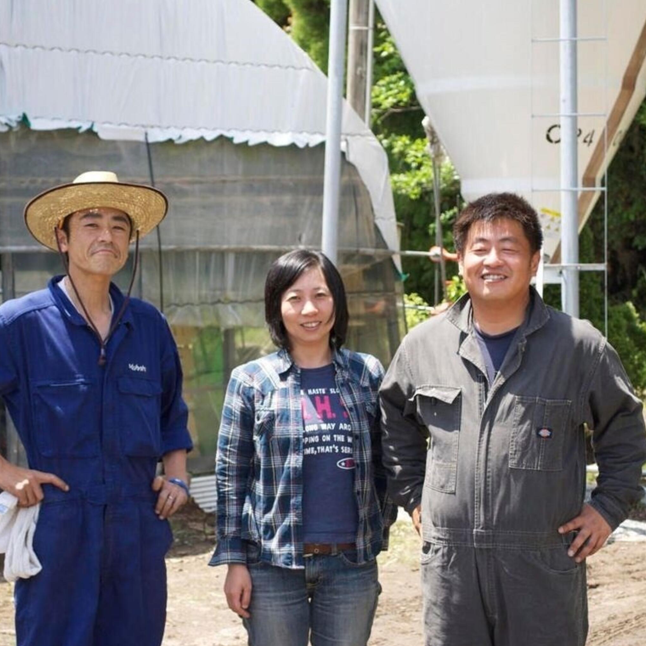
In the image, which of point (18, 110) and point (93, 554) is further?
point (18, 110)

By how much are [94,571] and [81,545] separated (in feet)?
0.28

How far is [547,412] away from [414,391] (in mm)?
379

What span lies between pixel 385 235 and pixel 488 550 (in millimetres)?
6614

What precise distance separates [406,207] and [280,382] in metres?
15.2

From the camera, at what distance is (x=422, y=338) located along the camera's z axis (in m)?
3.54

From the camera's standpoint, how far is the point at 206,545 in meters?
8.11

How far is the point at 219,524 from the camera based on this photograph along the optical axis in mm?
3638

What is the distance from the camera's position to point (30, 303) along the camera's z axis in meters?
3.66

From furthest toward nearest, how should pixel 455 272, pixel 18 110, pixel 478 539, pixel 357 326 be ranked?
pixel 455 272 → pixel 357 326 → pixel 18 110 → pixel 478 539

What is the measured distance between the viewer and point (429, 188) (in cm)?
1770

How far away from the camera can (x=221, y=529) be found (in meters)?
3.61

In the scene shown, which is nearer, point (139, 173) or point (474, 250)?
point (474, 250)

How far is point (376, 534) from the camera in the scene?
11.9 ft

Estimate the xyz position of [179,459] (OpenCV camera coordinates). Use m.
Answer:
(-0.45, 0.42, 3.91)

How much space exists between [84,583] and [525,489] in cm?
126

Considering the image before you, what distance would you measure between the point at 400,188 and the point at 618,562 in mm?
10441

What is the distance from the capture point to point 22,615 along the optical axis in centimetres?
357

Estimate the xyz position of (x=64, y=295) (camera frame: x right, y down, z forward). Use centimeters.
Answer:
(-76, -8, 371)

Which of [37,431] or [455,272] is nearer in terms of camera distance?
[37,431]

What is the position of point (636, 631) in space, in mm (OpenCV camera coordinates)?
(1481, 1457, 5960)

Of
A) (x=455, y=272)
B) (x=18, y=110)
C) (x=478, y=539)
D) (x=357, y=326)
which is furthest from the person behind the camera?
(x=455, y=272)

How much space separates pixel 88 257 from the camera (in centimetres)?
368
